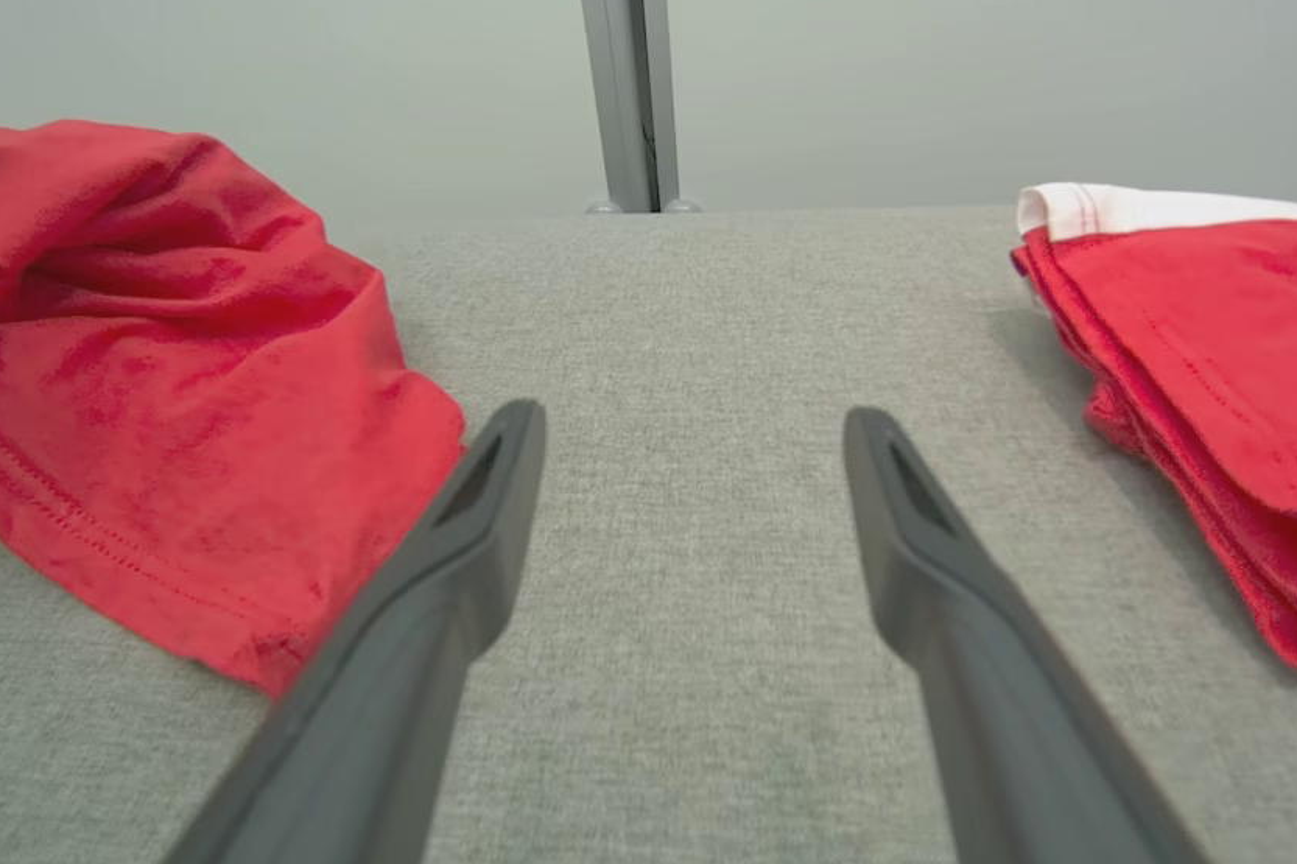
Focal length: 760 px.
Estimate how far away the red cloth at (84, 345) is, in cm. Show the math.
True size ≈ 12.1 cm
Opposite edges: (6, 544), (168, 134)
Apparent size = sqrt((168 - 6)^2 + (544 - 134)^2) = 441 px
Depth = focal length * true size / apparent size = 760 * 12.1 / 441 = 20.9 cm
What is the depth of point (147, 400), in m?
0.199
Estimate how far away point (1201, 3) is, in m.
0.537
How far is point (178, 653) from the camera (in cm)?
17.2
